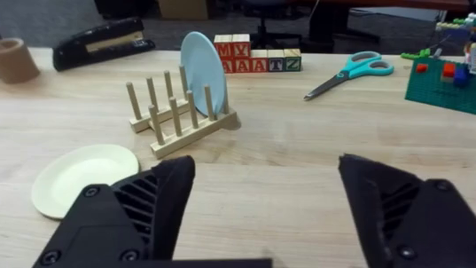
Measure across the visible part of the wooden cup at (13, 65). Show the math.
Actual size ≈ 7.9 cm
Endpoints: (1, 40), (22, 82)
Size in pixels = √((22 − 1)² + (82 − 40)²) = 47 px
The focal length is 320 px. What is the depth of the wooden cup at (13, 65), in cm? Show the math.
Depth = focal length × actual size / size in pixels = 320 × 7.9 / 47 = 53.8 cm
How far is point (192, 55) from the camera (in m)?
0.450
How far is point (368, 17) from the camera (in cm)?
295.7
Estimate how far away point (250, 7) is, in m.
1.947
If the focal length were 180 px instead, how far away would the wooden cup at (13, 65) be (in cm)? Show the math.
Depth = focal length × actual size / size in pixels = 180 × 7.9 / 47 = 30.3 cm
